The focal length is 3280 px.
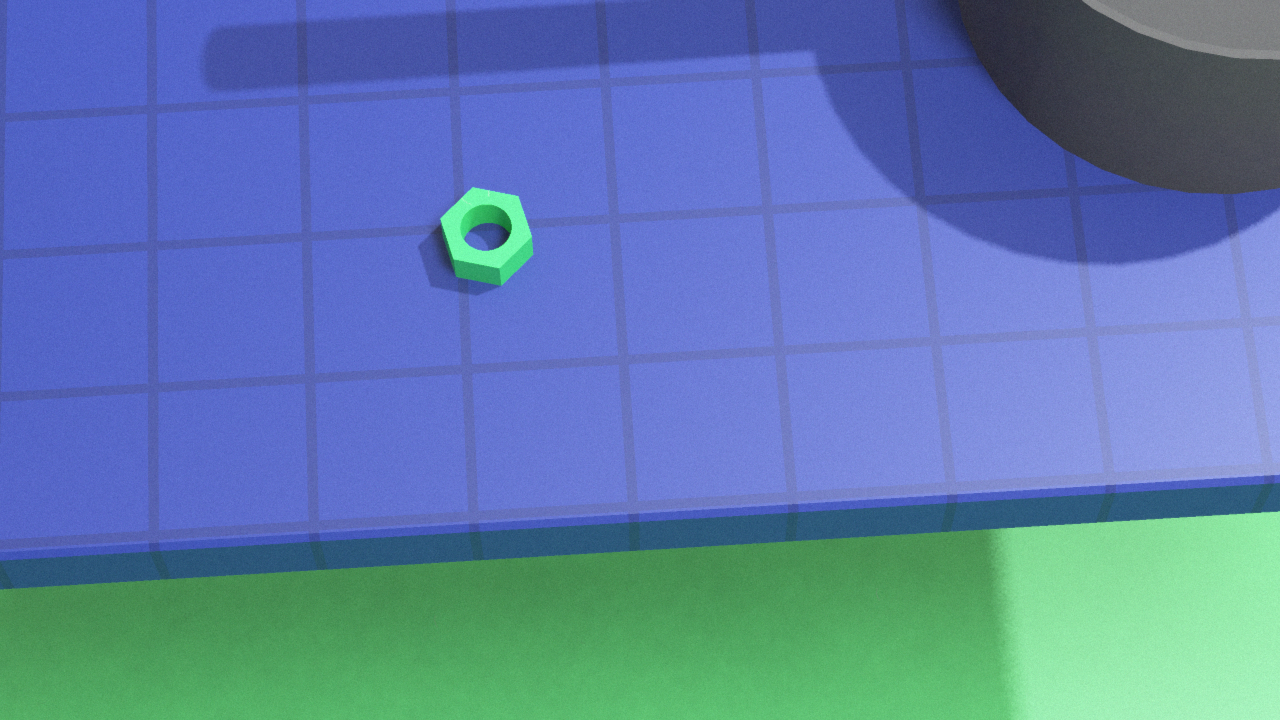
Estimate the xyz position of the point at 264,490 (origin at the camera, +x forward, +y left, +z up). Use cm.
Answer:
(101.4, 11.6, -4.0)

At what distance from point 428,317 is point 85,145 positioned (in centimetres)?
12.8

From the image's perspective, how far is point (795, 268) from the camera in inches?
41.06

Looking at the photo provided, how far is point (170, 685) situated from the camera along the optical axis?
1.726m

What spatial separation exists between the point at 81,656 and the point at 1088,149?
842 millimetres

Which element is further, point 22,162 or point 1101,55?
point 22,162

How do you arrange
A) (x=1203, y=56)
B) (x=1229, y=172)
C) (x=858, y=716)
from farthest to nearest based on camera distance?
1. (x=858, y=716)
2. (x=1229, y=172)
3. (x=1203, y=56)

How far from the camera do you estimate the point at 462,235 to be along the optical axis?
1.044 m

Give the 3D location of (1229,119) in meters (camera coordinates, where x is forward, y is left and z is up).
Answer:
(1.002, -0.180, 0.073)

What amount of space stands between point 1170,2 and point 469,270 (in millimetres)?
248

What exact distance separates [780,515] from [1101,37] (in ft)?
0.577

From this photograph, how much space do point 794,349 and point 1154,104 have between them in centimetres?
13.5

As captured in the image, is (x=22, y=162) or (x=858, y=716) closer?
(x=22, y=162)

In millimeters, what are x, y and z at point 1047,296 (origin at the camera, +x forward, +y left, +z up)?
(1038, -129, 20)

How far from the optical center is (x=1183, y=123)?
1.009 metres

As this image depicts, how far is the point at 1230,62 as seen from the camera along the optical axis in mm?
967

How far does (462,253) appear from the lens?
103.1 centimetres

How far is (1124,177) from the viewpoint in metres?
1.055

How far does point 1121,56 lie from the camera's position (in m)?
0.986

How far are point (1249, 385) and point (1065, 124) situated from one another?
10.1 cm

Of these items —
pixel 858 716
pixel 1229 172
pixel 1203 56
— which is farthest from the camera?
pixel 858 716

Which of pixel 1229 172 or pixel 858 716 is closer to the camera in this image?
pixel 1229 172

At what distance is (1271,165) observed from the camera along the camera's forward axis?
3.395 feet
